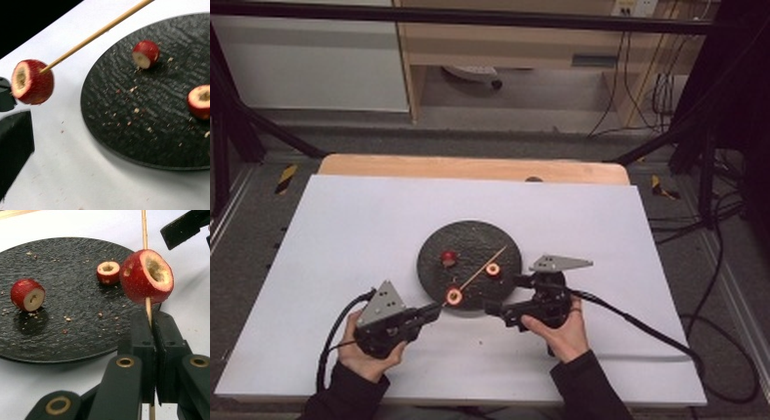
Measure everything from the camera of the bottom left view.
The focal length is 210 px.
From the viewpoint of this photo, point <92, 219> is 16.4 inches away.
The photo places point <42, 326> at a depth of 8.1 inches.
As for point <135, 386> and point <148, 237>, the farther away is point <148, 237>.
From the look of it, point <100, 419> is 1.9 inches from the camera.
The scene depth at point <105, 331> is 7.7 inches.
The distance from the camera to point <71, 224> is 15.7 inches.
